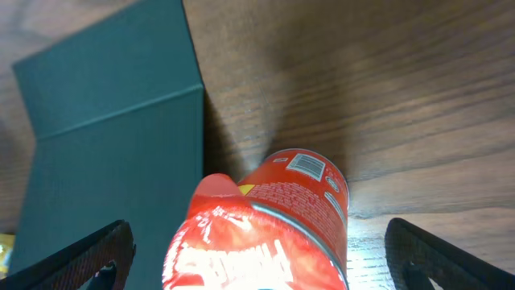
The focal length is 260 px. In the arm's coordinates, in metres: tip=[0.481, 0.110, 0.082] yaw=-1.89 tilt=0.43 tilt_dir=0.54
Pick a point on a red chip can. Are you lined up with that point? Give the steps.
Red chip can: at (260, 240)
Spot straight below the gripper: (254, 239)
Error right in the image: about 0.003 m
Error up in the image: about 0.002 m
Image right, in the arm's axes = (cos(yaw), sin(yaw)) = (cos(-1.89), sin(-1.89)) = (-0.314, -0.949)
Image up, in the arm's axes = (-sin(yaw), cos(yaw)) = (0.949, -0.314)
Move = error right * image right + error up * image up = 0.003 * (-0.314, -0.949) + 0.002 * (0.949, -0.314) = (0.001, -0.003) m
New position = tip + move = (0.481, 0.110) + (0.001, -0.003) = (0.482, 0.107) m
Distance to move = sqrt(0.001^2 + (-0.003)^2) = 0.003 m
Lined up (within 0.02 m)? 0.003 < 0.02, so yes
